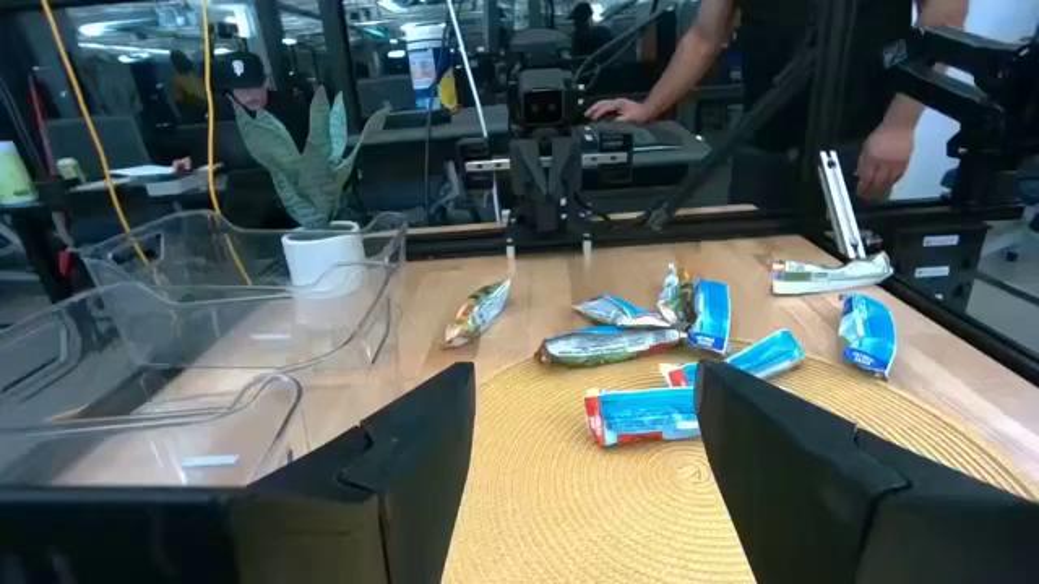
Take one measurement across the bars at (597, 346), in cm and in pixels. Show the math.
Physical span ~ 12.6 cm
Endpoints: (537, 352), (683, 338)
Span in the image = sqrt((683 - 537)**2 + (352 - 338)**2) = 147 px
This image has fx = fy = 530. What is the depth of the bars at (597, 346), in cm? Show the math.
Distance from the camera = focal length * physical span / span in the image = 530 * 12.6 / 147 = 45.4 cm
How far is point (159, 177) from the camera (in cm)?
201.6
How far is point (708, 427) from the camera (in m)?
0.096
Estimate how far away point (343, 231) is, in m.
0.676
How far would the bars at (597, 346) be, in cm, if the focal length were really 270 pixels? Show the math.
Distance from the camera = focal length * physical span / span in the image = 270 * 12.6 / 147 = 23.1 cm
